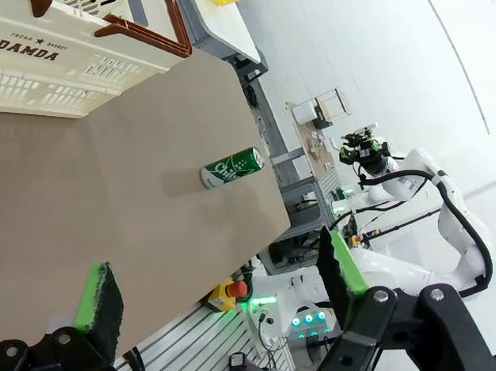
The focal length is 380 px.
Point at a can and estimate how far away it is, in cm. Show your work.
Position in the image: (246, 162)
Endpoints: (201, 180), (260, 156)
Apparent span = √((260 − 201)² + (180 − 156)²) = 64 px
Physical span ≈ 14.0 cm
Distance from the camera = focal length × physical span ÷ apparent span = 380 × 14.0 ÷ 64 = 83.1 cm
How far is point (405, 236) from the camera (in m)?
3.70
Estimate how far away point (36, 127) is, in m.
0.47
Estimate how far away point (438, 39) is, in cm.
369.4
